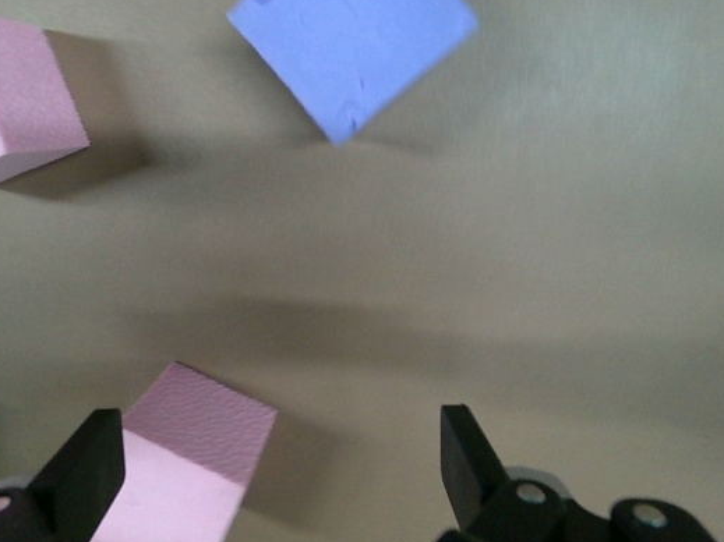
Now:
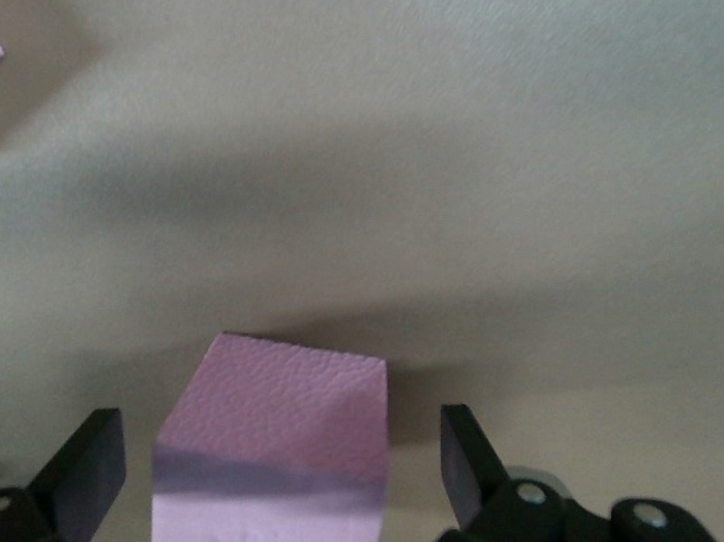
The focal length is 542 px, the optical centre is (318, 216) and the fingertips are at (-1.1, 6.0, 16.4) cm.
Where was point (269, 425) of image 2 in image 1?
[188, 433]
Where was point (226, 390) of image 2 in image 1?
[168, 403]
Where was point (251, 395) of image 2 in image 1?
[182, 411]
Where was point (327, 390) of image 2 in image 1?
[231, 421]
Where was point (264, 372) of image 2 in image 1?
[195, 398]
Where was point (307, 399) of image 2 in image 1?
[217, 423]
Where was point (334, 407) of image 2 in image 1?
[231, 433]
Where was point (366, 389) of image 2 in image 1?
[256, 427]
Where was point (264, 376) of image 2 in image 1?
[194, 400]
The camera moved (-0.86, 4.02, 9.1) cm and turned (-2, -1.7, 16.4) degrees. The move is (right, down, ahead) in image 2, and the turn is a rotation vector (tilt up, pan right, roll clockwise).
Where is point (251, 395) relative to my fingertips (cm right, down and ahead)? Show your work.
Match in image 1: (182, 411)
Lens distortion: small
Without the rotation = (182, 411) rotated by (2, 1.7, -16.4) degrees = (257, 417)
Parallax in y = 417 - 395 = 22 px
Pixels from centre = 417 - 216 = 201 px
Depth = (focal length * move down - pixels from centre * move ahead) / parallax = (542 * 4.02 - 201 * 9.1) / 22 = (2178.84 - 1829.1) / 22 = 349.74 / 22 = 15.9 cm
Right of the camera = (x - centre x) * depth / focal length = (251 - 318) * 15.9 / 542 = -2.0 cm
Down from the camera = (y - centre y) * depth / focal length = (395 - 216) * 15.9 / 542 = 5.3 cm
Offset = (right, down, depth) - fingertips = (-2.0, 5.3, 15.9) - (-1.1, 6.0, 16.4) = (-0.9, -0.7, -0.5) cm
Would closing now pinch that exact spot? yes
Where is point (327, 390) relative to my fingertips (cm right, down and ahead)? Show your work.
Match in image 1: (231, 421)
Lens distortion: small
Without the rotation = (231, 421) rotated by (2, 1.7, -16.4) degrees = (306, 413)
Parallax in y = 413 - 390 = 23 px
Pixels from centre = 413 - 216 = 197 px
Depth = (focal length * move down - pixels from centre * move ahead) / parallax = (542 * 4.02 - 197 * 9.1) / 23 = (2178.84 - 1792.7) / 23 = 386.14 / 23 = 16.8 cm
Right of the camera = (x - centre x) * depth / focal length = (327 - 318) * 16.8 / 542 = 0.3 cm
Down from the camera = (y - centre y) * depth / focal length = (390 - 216) * 16.8 / 542 = 5.4 cm
Offset = (right, down, depth) - fingertips = (0.3, 5.4, 16.8) - (-1.1, 6.0, 16.4) = (1.4, -0.6, 0.4) cm
Would closing now pinch that exact spot? maybe
